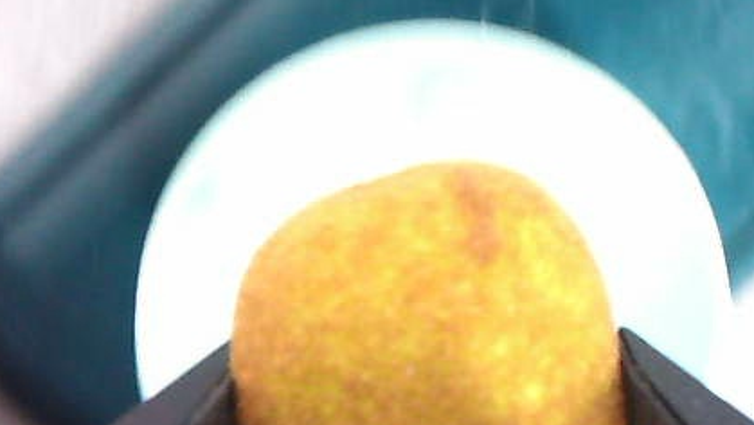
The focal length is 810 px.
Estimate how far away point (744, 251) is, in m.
0.224
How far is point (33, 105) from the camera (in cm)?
22.7
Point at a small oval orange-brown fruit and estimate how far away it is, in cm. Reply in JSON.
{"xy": [430, 418], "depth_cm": 10.0}
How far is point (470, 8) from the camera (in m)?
0.223
